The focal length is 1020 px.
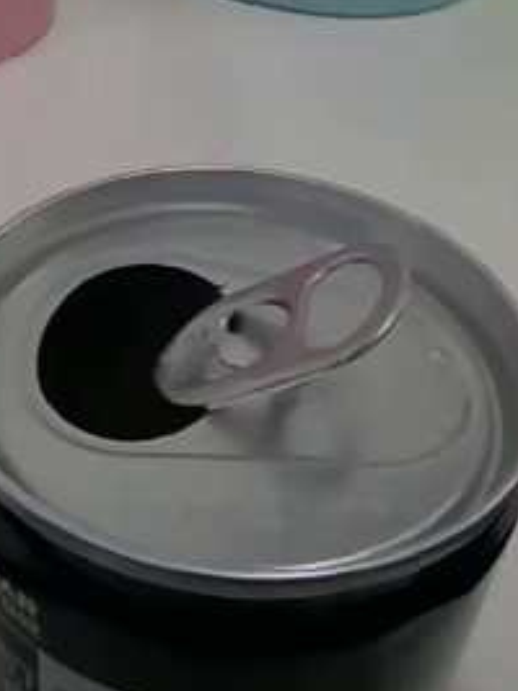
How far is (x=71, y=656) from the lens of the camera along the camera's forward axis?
0.08m

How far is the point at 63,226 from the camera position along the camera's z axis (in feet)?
0.33

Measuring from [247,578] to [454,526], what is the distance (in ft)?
0.06

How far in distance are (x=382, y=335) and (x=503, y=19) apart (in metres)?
0.36

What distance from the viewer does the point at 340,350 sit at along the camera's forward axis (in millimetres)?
91

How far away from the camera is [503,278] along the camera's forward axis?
274 millimetres

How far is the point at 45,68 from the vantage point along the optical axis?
1.149 ft

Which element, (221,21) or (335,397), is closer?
(335,397)

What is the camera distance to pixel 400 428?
0.09 m

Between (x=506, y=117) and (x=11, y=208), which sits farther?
(x=506, y=117)

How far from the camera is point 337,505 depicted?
0.08 metres

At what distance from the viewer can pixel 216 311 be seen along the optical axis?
0.318ft

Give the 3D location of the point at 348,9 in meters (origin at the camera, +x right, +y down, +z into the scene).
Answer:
(0.036, -0.137, 0.403)

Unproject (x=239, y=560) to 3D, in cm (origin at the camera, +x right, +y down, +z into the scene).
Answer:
(-0.1, 1.5, 7.4)

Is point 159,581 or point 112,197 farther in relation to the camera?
point 112,197

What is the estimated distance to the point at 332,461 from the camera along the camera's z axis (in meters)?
0.08

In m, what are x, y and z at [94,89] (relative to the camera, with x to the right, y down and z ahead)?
(-0.057, -0.089, 0.342)

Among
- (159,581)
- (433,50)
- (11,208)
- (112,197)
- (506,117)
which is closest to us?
(159,581)

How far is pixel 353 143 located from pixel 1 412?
0.848ft

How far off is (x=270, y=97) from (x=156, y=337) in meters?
0.27

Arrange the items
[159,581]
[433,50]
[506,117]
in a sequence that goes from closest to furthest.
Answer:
[159,581] → [506,117] → [433,50]

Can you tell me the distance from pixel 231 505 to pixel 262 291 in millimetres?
26
